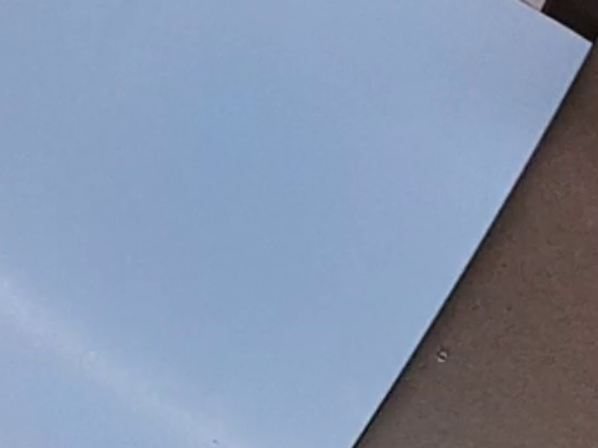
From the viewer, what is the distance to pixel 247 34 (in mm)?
248

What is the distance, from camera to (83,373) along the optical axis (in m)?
0.285

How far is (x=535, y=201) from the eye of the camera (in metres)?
0.228

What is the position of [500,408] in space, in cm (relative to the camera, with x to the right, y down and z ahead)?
(8.1, 7.6, 22.7)

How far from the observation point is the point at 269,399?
0.858ft

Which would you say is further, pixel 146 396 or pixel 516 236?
pixel 146 396

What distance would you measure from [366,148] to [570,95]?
0.089 metres

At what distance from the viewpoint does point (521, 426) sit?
0.730 feet

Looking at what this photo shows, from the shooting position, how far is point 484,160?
23.5 centimetres

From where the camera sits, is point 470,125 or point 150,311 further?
point 150,311

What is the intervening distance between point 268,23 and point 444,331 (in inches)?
5.90

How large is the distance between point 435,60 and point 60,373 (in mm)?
236

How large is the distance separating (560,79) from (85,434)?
284 millimetres

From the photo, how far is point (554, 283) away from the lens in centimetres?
22.3

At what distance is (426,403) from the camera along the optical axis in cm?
23.9

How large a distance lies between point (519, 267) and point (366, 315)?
0.220ft

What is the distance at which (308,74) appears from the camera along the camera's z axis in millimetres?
249

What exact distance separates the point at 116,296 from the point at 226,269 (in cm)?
5.7

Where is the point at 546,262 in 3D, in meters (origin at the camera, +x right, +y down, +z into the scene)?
(0.099, 0.015, 0.225)

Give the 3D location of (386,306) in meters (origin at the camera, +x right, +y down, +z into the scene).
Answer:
(0.036, 0.035, 0.247)

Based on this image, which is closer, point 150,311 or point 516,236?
point 516,236
